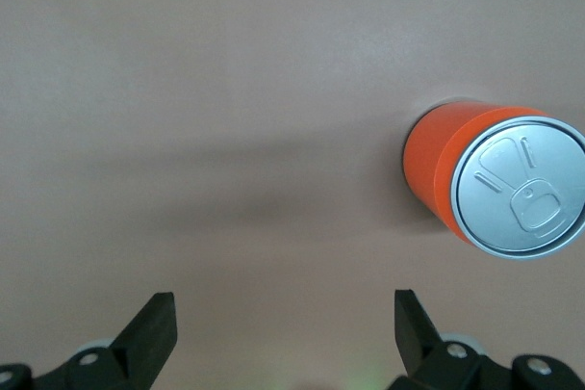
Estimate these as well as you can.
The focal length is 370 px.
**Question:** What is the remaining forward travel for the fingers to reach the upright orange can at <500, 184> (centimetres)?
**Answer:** 24.5 cm

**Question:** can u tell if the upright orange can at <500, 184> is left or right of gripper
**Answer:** Right

